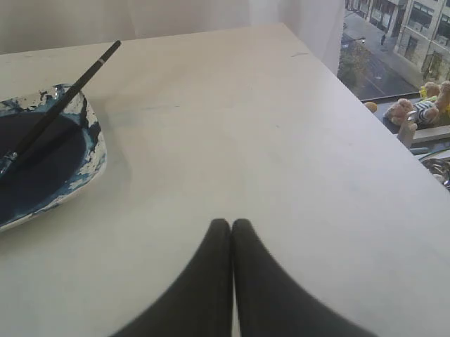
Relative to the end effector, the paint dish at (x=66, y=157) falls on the left.
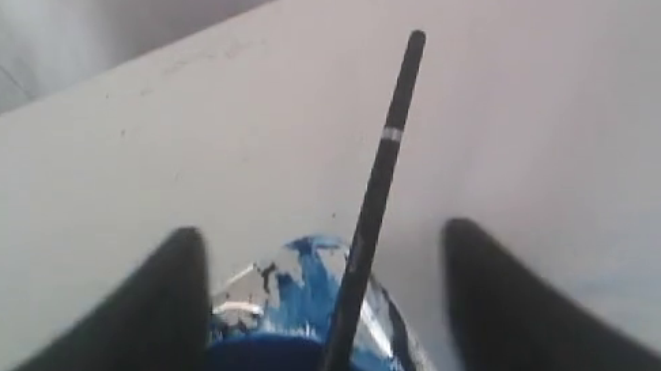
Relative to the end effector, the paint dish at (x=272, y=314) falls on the left.
